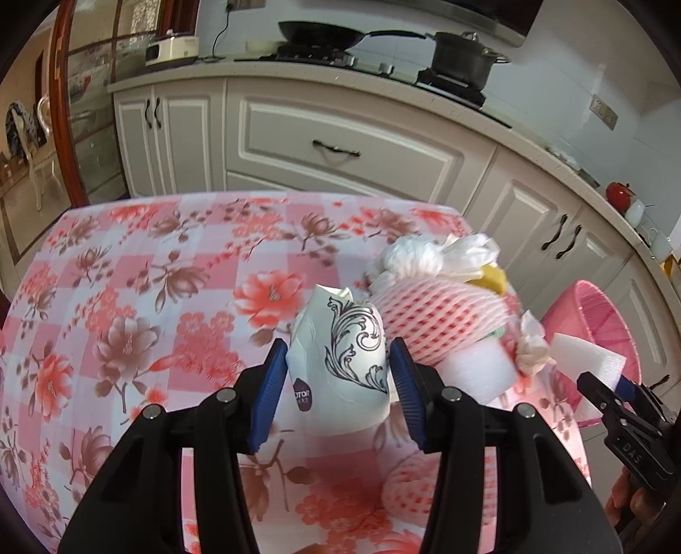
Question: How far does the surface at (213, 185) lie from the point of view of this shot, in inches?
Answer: Roughly 32.6 in.

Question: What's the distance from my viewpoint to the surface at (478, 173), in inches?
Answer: Roughly 20.9 in.

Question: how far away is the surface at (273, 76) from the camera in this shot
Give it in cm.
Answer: Roughly 48.9 cm.

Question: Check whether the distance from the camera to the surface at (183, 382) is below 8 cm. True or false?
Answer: False.

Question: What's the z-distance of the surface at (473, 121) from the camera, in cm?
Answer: Roughly 43.1 cm.

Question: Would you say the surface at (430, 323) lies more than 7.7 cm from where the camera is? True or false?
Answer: True.

